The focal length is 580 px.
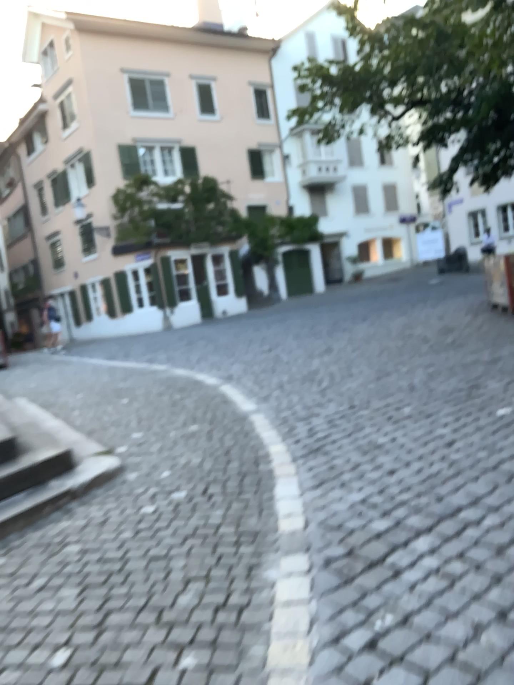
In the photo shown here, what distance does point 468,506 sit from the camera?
287 centimetres

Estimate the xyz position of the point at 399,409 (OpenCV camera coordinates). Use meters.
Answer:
(1.20, 0.63, 4.86)

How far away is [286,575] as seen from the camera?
2.48m

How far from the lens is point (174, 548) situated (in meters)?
2.85

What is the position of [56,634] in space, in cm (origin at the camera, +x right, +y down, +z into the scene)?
(-77, 116, 223)

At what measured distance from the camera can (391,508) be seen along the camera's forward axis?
2.99 m

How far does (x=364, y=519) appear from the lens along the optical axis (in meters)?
2.92

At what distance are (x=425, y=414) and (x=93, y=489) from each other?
8.43 ft

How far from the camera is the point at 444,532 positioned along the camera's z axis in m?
2.64

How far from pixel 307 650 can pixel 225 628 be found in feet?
1.14

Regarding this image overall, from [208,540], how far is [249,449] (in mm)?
1494

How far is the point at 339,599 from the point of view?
88.4 inches

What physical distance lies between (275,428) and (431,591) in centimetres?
273

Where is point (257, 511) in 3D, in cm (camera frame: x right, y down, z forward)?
(1, 98, 321)

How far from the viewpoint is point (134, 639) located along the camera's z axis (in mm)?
2146

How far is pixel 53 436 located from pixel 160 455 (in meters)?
0.85

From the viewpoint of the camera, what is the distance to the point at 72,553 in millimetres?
2898
